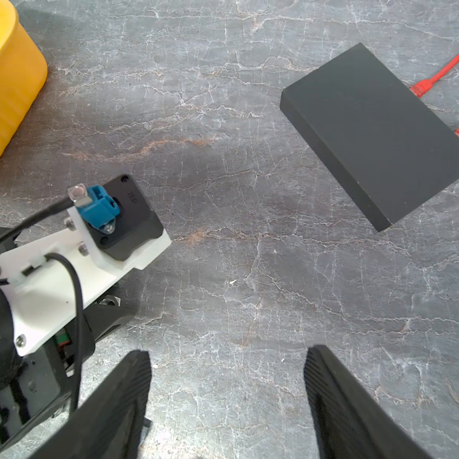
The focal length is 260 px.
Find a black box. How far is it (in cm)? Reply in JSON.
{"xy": [390, 150], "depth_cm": 23.5}
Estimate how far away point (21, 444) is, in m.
0.217
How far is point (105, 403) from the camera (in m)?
0.067
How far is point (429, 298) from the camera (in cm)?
22.1
